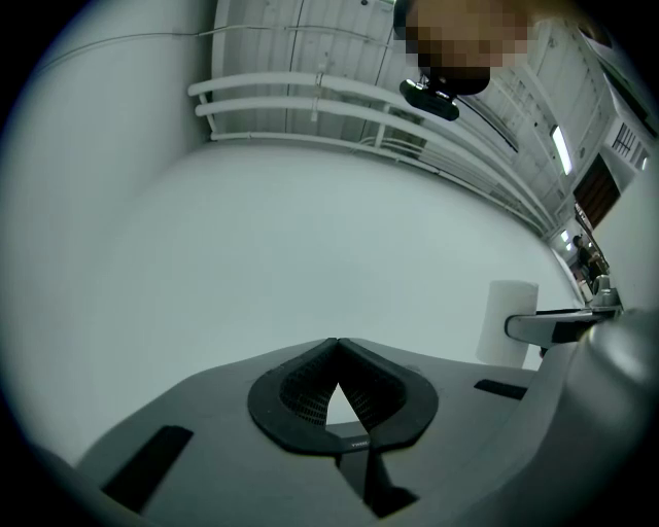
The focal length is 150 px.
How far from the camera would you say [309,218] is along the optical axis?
0.482 metres

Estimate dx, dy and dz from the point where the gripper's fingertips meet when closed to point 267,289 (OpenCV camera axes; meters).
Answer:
(-0.149, 0.005, 0.212)

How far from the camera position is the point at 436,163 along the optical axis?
3.531 feet

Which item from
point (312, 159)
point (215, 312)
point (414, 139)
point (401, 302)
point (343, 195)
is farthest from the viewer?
point (414, 139)

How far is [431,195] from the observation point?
82.9cm

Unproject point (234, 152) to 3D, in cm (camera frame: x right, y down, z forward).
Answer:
(-62.2, -70.4, 77.2)

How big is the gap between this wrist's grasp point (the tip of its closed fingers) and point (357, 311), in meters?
0.232

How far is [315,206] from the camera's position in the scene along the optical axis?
1.732ft

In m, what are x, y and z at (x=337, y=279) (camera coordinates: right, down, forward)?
(0.013, 0.039, 0.370)

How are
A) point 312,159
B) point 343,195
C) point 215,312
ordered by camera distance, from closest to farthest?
point 215,312 < point 343,195 < point 312,159

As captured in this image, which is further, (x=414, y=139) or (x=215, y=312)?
(x=414, y=139)

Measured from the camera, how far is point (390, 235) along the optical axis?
507mm

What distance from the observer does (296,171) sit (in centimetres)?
68.1

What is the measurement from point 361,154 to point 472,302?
46.13 inches

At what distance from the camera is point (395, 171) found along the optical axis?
949 mm

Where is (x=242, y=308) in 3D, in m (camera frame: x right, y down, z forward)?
(-0.183, 0.093, 0.287)

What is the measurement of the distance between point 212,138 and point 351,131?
1112 mm

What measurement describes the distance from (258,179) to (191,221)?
13.09 inches

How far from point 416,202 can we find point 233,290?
0.855m

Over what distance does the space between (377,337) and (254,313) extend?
257mm

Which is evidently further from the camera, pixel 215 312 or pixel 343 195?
pixel 343 195

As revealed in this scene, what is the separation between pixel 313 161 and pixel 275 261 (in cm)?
73.1

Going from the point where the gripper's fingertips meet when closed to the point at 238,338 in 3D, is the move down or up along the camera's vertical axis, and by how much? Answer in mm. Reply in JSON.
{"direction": "down", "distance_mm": 90}

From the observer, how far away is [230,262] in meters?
0.341

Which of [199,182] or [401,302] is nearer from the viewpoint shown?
[401,302]

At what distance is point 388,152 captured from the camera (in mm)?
968

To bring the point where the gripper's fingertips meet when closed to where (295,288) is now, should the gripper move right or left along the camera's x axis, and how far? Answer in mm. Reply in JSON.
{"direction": "left", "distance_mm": 90}
